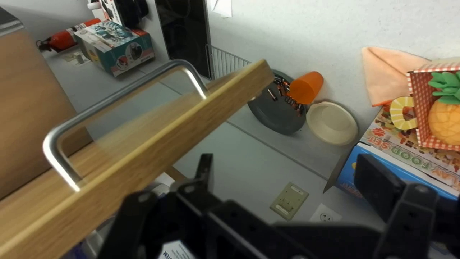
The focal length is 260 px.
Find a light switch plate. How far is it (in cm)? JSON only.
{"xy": [289, 201], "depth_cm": 81.5}
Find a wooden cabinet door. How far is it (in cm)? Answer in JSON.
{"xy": [155, 155], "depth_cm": 15.1}
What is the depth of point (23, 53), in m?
0.371
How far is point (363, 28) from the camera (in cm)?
61.4
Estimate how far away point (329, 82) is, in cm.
75.7
